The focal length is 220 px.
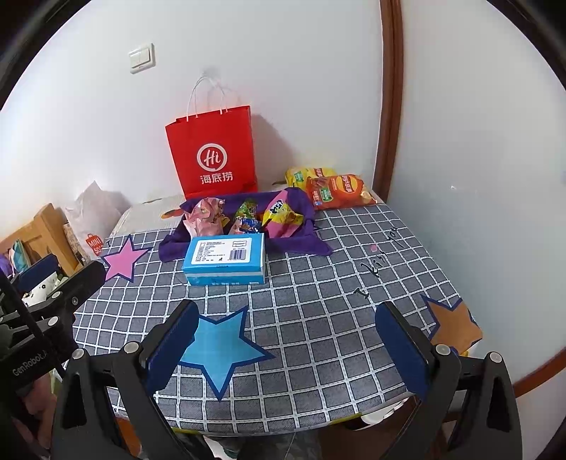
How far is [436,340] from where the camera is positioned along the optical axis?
289mm

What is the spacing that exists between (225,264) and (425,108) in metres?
0.687

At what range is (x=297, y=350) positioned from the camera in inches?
12.18

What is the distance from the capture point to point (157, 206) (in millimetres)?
659

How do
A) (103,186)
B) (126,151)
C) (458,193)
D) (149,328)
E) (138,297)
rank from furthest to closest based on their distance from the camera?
(103,186) → (126,151) → (458,193) → (138,297) → (149,328)

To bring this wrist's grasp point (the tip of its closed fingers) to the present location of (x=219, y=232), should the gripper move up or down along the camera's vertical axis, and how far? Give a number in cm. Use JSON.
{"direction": "up", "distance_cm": 5.7}

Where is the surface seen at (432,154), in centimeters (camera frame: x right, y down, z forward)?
(42.7, -25.5, 50.3)

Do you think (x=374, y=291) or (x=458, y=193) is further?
(x=458, y=193)

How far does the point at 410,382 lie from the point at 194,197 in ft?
2.198

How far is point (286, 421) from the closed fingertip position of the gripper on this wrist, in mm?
231

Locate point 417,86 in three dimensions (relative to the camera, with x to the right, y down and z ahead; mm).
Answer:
(399, -474, 451)

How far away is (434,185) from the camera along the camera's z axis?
0.529 metres

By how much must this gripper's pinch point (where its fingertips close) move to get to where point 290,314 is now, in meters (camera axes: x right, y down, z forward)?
(0.004, 0.090, 0.230)

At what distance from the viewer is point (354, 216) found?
22.54 inches

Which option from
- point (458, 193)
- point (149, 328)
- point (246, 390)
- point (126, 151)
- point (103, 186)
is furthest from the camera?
point (103, 186)

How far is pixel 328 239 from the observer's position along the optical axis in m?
0.503

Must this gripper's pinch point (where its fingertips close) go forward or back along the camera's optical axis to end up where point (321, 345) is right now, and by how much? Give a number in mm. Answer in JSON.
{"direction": "forward", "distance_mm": 185}

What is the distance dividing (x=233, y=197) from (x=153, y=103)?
0.419 m

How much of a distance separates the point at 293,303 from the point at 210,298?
0.158 m

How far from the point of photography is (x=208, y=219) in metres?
0.467

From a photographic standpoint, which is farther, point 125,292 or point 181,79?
point 181,79

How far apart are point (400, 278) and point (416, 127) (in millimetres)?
488

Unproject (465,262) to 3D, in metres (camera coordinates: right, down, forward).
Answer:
(0.479, 0.057, 0.440)

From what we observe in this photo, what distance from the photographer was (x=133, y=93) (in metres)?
0.437

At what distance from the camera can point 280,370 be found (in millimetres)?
285

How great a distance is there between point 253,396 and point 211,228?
1.181ft
